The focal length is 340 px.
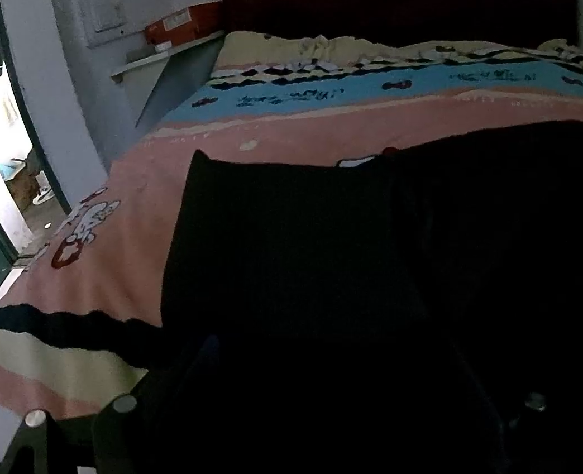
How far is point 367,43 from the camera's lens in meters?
1.041

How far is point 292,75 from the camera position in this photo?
0.924 meters

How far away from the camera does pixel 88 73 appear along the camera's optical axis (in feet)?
2.828

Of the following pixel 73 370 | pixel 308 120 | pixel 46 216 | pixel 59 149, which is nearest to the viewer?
pixel 73 370

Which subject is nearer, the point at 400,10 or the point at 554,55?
the point at 554,55

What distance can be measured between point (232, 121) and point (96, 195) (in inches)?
12.37

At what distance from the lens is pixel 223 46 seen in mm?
1160

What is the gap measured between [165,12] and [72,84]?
623 mm

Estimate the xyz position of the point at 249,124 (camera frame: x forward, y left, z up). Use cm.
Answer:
(63.8, 8.5, 21.6)

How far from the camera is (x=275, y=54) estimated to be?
1069 millimetres

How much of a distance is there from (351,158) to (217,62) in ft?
3.112

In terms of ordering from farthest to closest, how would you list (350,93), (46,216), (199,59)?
(46,216) > (199,59) > (350,93)

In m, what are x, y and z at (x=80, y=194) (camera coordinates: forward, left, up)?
(1.052, 0.757, 0.153)

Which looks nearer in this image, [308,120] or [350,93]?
[308,120]

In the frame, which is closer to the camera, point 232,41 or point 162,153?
point 162,153

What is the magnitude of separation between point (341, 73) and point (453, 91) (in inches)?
13.41

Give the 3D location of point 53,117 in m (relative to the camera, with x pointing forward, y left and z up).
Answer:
(0.868, 0.782, 0.383)

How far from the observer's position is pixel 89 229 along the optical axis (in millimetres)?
408

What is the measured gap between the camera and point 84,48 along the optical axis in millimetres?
814

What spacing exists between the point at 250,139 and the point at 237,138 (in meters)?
0.030

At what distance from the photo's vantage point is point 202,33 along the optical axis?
43.25 inches

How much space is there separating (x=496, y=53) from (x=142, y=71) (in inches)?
45.78

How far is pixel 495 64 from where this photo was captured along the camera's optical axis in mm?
774
